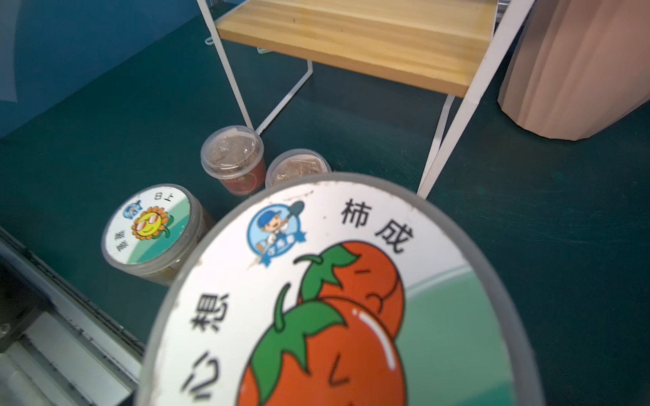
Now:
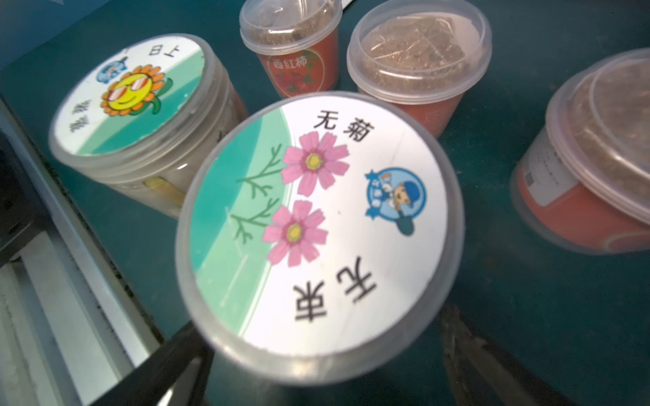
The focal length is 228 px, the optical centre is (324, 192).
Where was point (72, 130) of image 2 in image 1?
[119, 250]
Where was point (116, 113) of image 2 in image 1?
[144, 238]
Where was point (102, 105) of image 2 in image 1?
[133, 233]
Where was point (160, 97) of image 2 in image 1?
[168, 227]
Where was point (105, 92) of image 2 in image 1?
[132, 224]
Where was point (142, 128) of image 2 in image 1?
[161, 246]
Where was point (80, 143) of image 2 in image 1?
[127, 257]
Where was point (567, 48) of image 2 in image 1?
[390, 157]
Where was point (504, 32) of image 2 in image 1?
[362, 146]
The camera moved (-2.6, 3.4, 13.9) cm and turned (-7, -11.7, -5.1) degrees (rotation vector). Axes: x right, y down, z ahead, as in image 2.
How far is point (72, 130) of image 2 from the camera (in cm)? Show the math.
Same point in image 1: (119, 250)
Lens distortion: small
With the camera's turn undone = (119, 250) rotated by (7, 11.7, 5.1) degrees = (191, 202)
Disparity in x = 191 - 72 = 119 px
Pixels from centre = 191 - 324 = -133 px
Depth = (focal length × move right - pixels from centre × move ahead) / disparity = (228 × (-2.6) - (-133) × 13.9) / 119 = (-592.8 - (-1848.7)) / 119 = 1255.9 / 119 = 10.6 cm
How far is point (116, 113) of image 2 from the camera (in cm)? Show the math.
Same point in image 1: (144, 238)
Lens distortion: small
With the camera's turn undone = (144, 238) rotated by (7, 11.7, 5.1) degrees = (210, 194)
Disparity in x = 210 - 116 = 94 px
Pixels from centre = 210 - 324 = -114 px
Depth = (focal length × move right - pixels from centre × move ahead) / disparity = (228 × (-2.6) - (-114) × 13.9) / 94 = (-592.8 - (-1584.6)) / 94 = 991.8 / 94 = 10.6 cm
